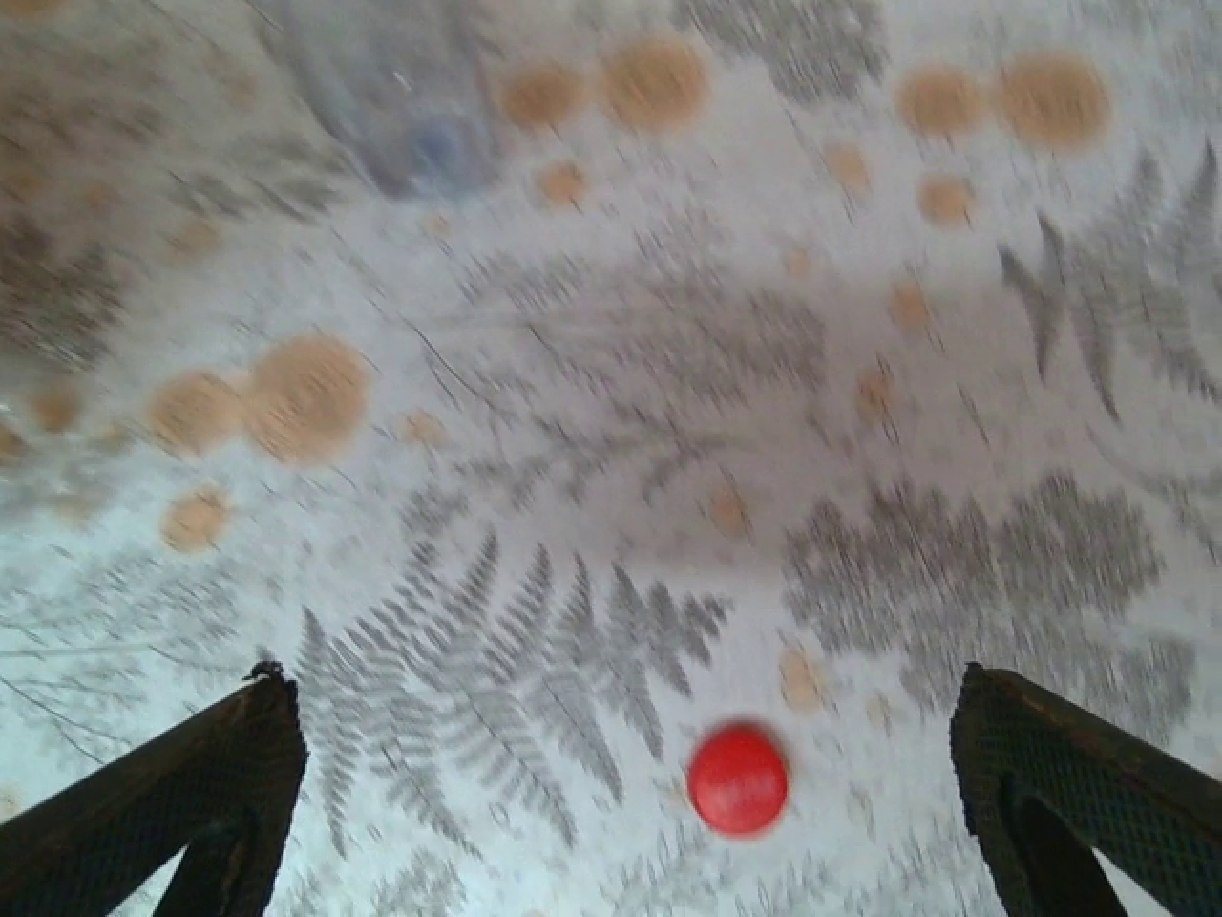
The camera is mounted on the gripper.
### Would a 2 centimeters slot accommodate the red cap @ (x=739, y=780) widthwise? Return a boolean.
False

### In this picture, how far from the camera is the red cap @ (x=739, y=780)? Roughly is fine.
9 inches

